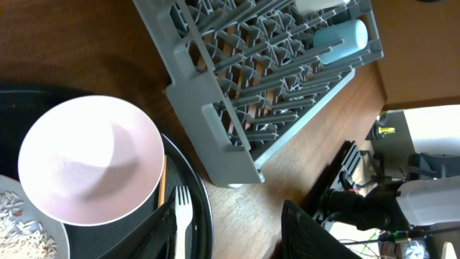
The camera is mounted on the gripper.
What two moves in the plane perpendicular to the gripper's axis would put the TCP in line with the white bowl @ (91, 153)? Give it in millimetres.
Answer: Left 150 mm, down 61 mm.
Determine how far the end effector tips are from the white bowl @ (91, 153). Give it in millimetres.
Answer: 216 mm.
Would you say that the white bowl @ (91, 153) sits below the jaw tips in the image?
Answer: No.
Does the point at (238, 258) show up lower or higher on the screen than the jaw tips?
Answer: Lower.
